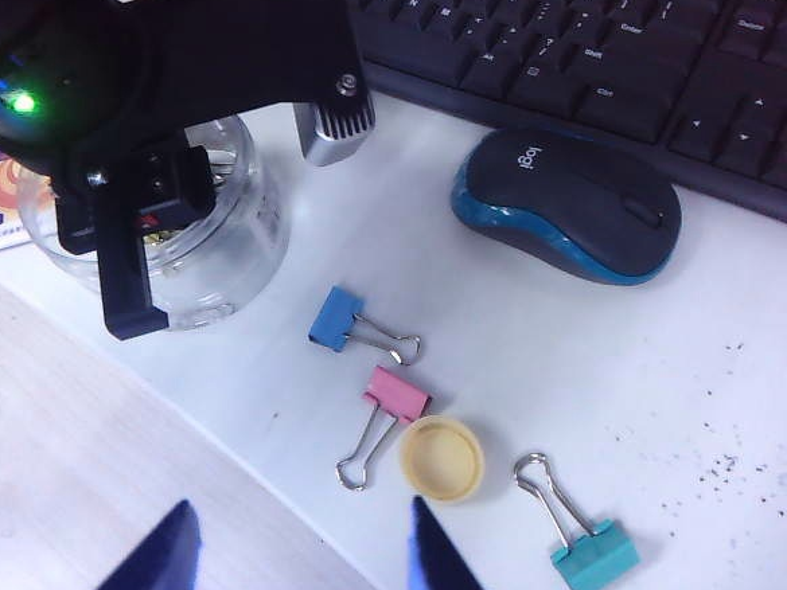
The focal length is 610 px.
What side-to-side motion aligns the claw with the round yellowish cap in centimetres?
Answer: right: 3.7
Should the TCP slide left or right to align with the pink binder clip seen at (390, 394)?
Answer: right
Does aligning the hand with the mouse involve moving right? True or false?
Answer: true
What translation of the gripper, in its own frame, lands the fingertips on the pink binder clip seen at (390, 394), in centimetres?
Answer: right: 1.7, then down: 9.4, then forward: 12.6
